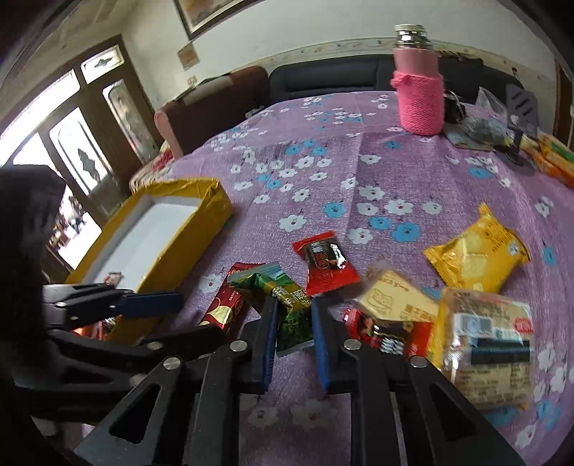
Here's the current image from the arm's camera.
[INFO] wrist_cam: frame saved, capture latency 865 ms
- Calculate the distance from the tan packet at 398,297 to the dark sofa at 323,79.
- about 1.478 meters
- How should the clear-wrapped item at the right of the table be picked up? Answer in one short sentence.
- Grip it gently so the wrapper doesn't tear and the contents aren't crushed.
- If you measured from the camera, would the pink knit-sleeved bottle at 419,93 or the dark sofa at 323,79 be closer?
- the pink knit-sleeved bottle
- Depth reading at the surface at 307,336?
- about 0.112 meters
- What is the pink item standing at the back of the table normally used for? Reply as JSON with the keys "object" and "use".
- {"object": "bottle", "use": "holding drinks"}
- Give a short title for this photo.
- Gripper among snack packets
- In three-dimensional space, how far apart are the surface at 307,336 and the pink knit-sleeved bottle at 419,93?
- about 0.333 meters
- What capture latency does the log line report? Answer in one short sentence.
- The log line reports a capture latency of 865 ms.
